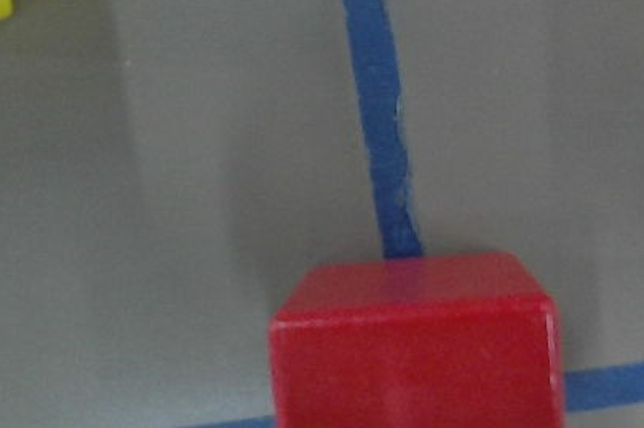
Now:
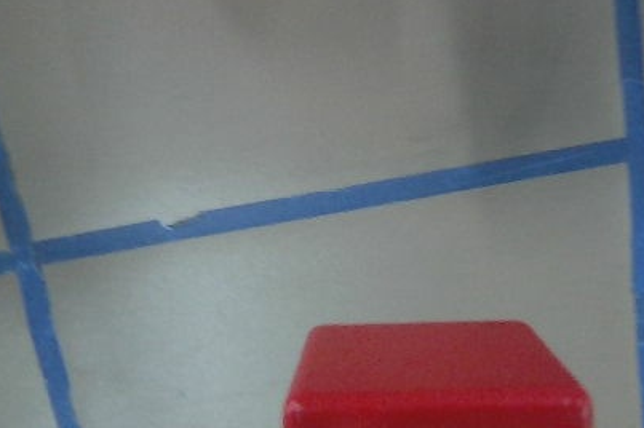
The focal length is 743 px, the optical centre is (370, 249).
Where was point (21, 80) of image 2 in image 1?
[462, 127]
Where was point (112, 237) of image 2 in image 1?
[576, 386]
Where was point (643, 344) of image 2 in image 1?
out of view
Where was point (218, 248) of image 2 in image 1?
out of view
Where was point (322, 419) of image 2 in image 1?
moved
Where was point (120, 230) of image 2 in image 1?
[591, 376]
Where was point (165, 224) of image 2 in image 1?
out of view
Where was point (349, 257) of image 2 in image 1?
out of view
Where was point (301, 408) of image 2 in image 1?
moved
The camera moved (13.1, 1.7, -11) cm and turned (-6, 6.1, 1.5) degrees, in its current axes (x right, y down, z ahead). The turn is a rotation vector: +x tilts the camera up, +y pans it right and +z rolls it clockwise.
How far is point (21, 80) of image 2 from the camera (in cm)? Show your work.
Match in image 1: (462, 127)
Lens distortion: small
With the camera's turn undone = (462, 127) rotated by (6, -6.1, -1.5) degrees = (379, 45)
Disparity in x = 379 - 21 = 358 px
Pixels from centre = 379 - 370 = 9 px
Depth = (focal length · move right - pixels from centre · move ahead) / disparity = (743 · 13.1 - 9 · (-11)) / 358 = (9733.3 - (-99)) / 358 = 9832.3 / 358 = 27.5 cm
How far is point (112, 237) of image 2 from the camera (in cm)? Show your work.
Match in image 1: (576, 386)
Lens distortion: small
With the camera's turn undone = (576, 386) rotated by (6, -6.1, -1.5) degrees = (493, 300)
Disparity in x = 493 - 112 = 381 px
Pixels from centre = 493 - 370 = 123 px
Depth = (focal length · move right - pixels from centre · move ahead) / disparity = (743 · 13.1 - 123 · (-11)) / 381 = (9733.3 - (-1353)) / 381 = 11086.3 / 381 = 29.1 cm
